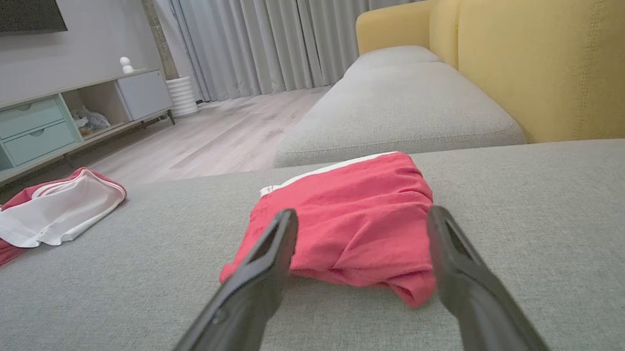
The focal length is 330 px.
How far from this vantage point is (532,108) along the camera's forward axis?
2.156ft

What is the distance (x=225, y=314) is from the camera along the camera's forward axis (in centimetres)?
7.0

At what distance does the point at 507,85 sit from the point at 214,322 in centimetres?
95.2

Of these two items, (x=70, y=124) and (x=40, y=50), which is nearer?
(x=70, y=124)

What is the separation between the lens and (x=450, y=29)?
5.184ft

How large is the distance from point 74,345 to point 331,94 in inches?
40.91

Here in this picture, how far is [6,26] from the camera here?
222.0 cm

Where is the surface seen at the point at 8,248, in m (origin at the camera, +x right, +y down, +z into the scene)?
(-0.358, 0.086, 0.417)

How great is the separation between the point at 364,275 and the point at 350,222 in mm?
38

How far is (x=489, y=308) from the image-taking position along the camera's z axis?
2.59 inches

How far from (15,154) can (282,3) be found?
2752mm

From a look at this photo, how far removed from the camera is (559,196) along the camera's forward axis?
0.940 feet

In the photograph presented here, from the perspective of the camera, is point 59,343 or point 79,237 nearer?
point 59,343

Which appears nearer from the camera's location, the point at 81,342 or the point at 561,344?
the point at 561,344

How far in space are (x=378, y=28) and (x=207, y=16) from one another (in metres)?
2.077

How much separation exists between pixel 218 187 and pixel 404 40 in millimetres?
2705

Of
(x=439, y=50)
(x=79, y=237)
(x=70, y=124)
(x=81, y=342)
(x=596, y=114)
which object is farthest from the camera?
(x=70, y=124)

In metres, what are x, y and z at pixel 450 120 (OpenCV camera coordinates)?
(0.296, -0.120, 0.674)

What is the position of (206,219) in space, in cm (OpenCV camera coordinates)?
(-12.0, 5.1, 39.1)

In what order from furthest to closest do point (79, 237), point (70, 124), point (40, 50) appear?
point (40, 50), point (70, 124), point (79, 237)

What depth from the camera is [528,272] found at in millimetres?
214

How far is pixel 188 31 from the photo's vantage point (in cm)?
400.0

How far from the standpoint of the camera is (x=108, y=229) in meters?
0.433
